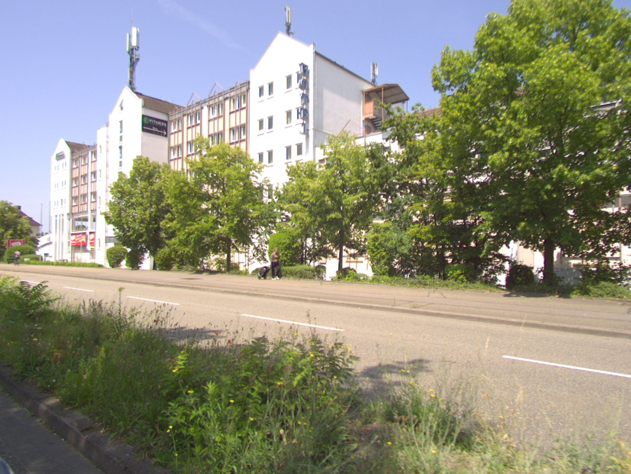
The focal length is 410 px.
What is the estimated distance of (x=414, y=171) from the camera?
17.9 meters

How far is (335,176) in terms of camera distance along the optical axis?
61.1ft

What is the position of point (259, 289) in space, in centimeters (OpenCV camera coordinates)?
(-230, 207, 1688)

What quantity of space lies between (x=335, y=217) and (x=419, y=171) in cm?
406

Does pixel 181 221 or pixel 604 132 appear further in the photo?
pixel 181 221

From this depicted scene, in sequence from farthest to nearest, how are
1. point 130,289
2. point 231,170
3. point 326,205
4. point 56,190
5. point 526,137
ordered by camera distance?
point 56,190
point 231,170
point 326,205
point 130,289
point 526,137

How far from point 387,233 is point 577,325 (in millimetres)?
9520

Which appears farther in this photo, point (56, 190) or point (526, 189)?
point (56, 190)

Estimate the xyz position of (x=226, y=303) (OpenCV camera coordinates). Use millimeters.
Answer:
(-2786, 1994, 12878)

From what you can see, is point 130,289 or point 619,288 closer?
point 619,288

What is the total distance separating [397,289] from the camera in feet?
53.6

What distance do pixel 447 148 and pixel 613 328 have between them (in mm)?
8962

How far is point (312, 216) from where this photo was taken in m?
19.5

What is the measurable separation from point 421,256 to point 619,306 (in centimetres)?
706

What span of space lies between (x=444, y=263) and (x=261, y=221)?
38.5 feet

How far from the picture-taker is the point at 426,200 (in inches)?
718

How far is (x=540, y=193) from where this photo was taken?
12.4 m

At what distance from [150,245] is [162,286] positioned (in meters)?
12.3

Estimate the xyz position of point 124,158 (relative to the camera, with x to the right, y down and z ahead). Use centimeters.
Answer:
(-2145, -856, 4611)

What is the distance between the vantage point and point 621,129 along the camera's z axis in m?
12.5

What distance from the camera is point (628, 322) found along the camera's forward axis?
29.5ft

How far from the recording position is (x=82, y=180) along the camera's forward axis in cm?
6241

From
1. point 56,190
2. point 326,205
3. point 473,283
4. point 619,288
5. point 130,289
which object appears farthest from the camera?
point 56,190
